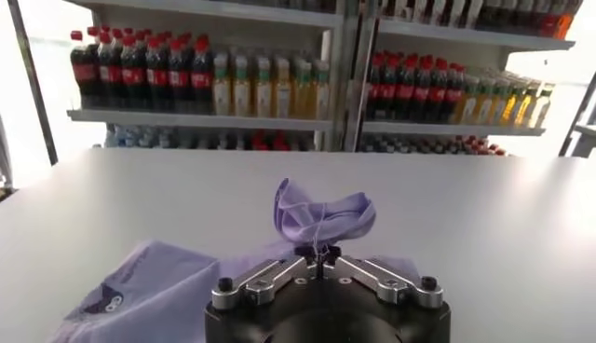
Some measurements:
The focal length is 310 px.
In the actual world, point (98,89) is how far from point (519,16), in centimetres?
roughly 155.1 centimetres
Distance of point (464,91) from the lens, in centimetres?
123.7 centimetres or so.
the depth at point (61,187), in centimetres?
Depth: 42.8 centimetres.
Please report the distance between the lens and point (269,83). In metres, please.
1.080 metres or so.
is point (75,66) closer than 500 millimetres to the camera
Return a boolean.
False
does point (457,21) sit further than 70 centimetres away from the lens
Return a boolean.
True
